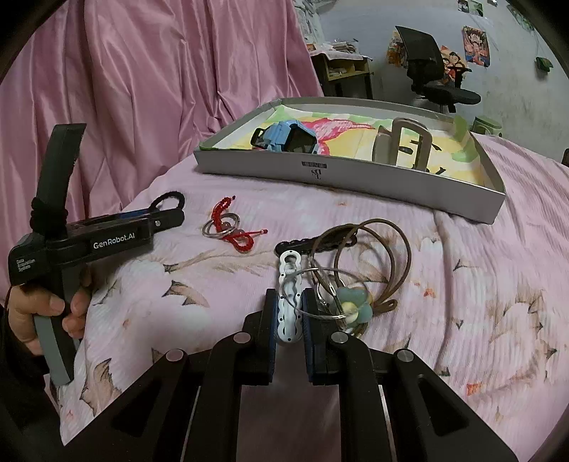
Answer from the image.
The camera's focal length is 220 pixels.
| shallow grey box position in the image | (356, 178) |
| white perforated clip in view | yes |
